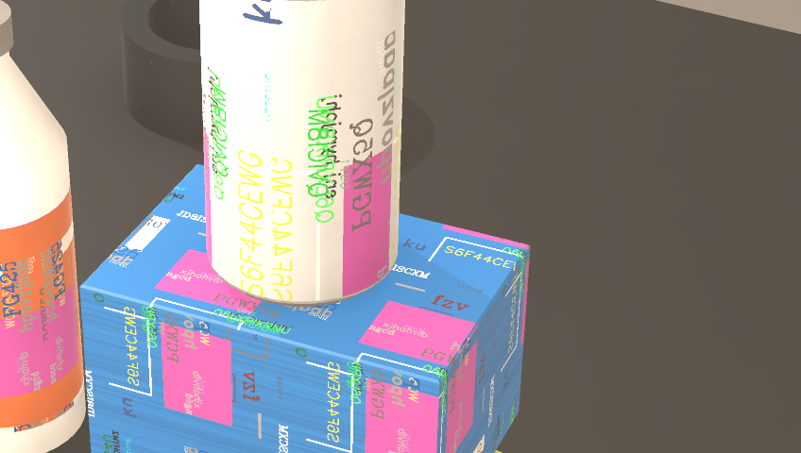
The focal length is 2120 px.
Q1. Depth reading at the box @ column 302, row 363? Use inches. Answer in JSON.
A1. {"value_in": 27.5}

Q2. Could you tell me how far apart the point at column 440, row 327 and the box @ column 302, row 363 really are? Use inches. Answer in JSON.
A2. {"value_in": 1.9}

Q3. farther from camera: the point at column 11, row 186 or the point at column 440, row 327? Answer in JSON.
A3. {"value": "point at column 11, row 186"}

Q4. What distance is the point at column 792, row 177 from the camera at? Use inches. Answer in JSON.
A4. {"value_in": 42.8}

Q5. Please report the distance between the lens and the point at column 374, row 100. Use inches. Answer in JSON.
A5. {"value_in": 26.6}

